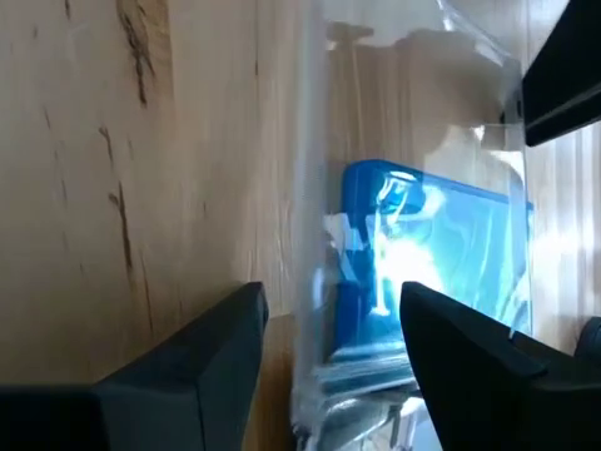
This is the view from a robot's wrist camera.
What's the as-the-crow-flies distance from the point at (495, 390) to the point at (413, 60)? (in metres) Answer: ~0.123 m
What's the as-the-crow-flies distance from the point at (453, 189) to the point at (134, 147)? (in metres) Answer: ~0.122 m
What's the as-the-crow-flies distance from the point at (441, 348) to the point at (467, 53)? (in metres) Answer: ~0.145 m
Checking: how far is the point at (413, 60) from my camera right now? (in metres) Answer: ~0.150 m
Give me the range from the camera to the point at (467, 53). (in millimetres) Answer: ~177 mm
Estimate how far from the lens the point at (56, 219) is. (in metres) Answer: ~0.076 m
